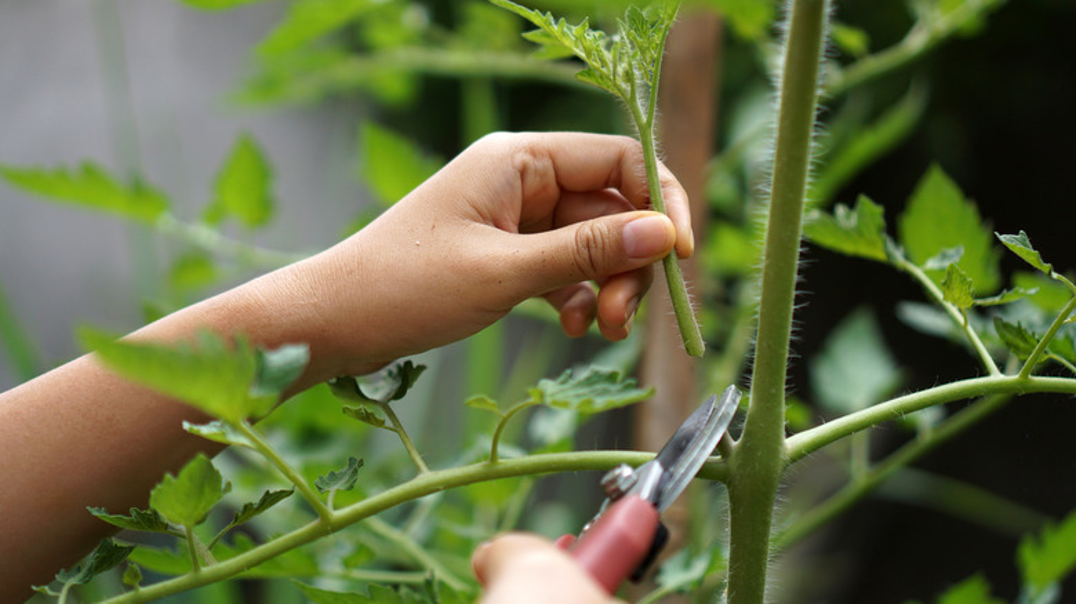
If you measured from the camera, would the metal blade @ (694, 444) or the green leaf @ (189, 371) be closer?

the green leaf

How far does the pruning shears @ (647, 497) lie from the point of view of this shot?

around 49.0 cm

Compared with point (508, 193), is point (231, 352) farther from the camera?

no

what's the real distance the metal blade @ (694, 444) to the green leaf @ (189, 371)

around 19.8 cm

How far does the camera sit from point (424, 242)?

around 56.6 cm

